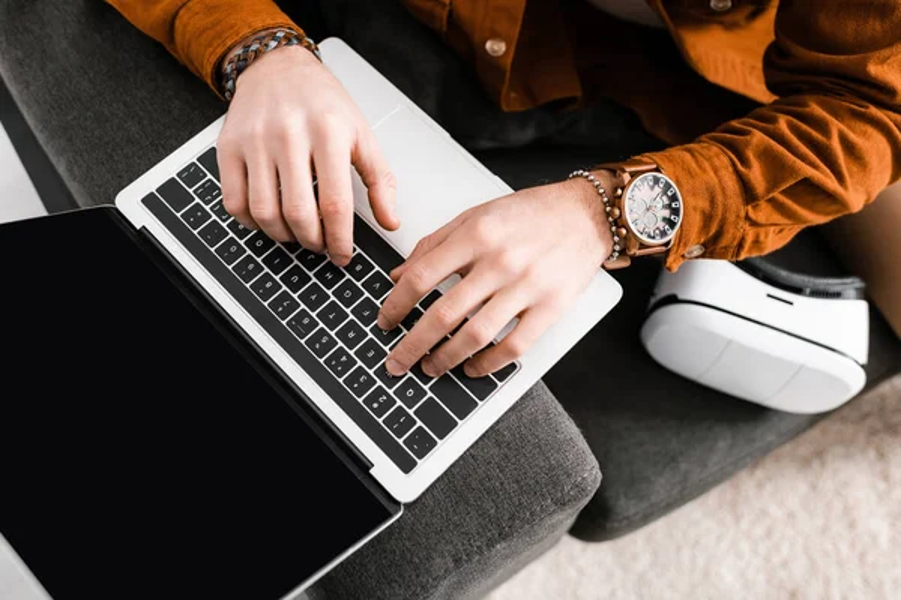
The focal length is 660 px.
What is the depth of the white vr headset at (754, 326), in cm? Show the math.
Endpoints: (646, 313), (867, 359)
True span: about 28.2 cm
Apparent span = sqrt((867 - 646)^2 + (359 - 313)^2) = 226 px
Depth = focal length * true span / apparent span = 660 * 28.2 / 226 = 82.4 cm
